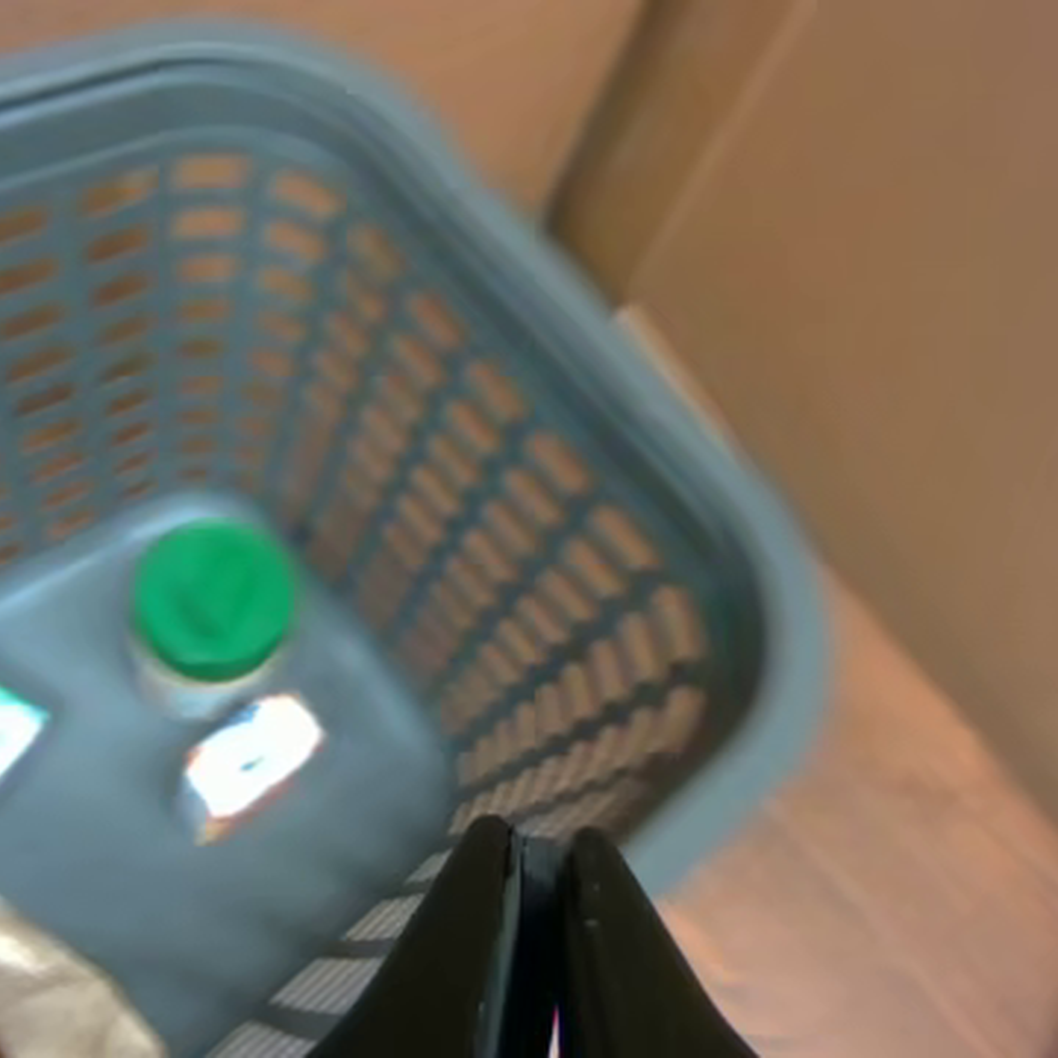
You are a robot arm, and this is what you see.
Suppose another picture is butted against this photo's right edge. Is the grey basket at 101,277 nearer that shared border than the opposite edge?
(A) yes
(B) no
(B) no
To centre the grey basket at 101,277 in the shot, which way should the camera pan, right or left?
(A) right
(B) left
(B) left
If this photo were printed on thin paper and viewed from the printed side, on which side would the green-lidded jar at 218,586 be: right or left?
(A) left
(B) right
(A) left
